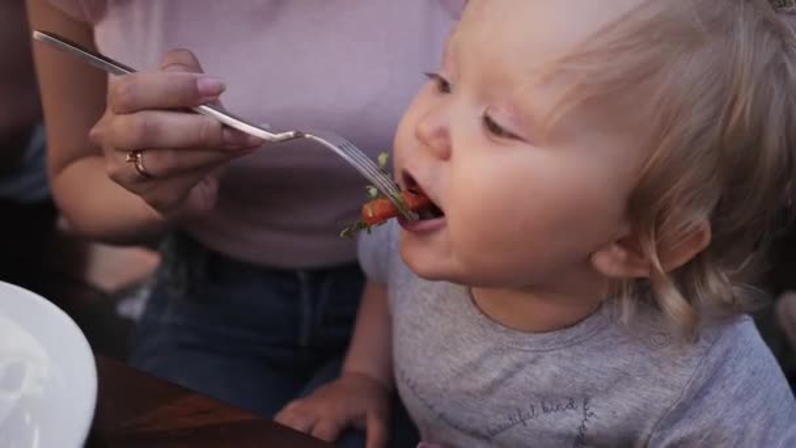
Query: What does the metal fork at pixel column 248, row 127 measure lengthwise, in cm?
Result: roughly 18.5 cm
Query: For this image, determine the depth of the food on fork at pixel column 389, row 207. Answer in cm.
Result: roughly 56.1 cm
